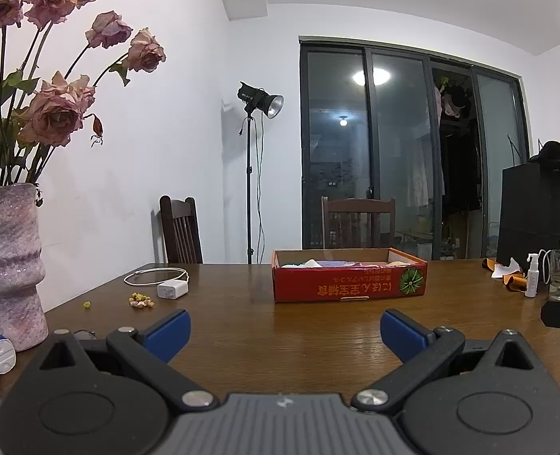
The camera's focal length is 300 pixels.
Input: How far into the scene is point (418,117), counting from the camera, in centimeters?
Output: Approx. 225.1 cm
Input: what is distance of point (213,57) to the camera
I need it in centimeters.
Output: Approx. 175.8 cm
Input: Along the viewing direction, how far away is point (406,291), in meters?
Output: Approx. 0.570 m
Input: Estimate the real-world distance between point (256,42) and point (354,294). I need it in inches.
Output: Approx. 90.9 in
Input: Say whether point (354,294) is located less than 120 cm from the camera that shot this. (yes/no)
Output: Yes
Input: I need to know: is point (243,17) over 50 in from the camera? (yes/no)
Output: Yes
